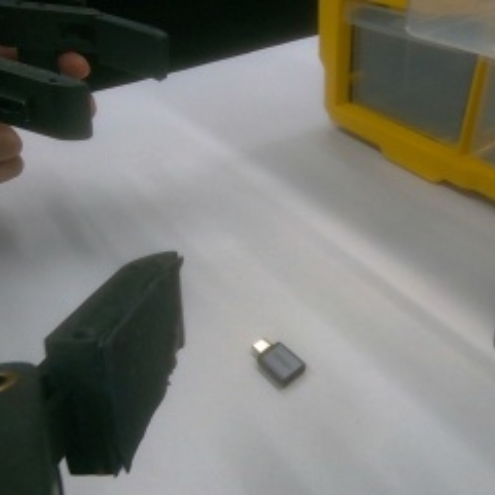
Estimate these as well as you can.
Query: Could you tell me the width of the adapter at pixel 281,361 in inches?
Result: About 0.6 inches
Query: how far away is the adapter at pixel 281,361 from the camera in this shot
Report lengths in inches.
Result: About 8.1 inches
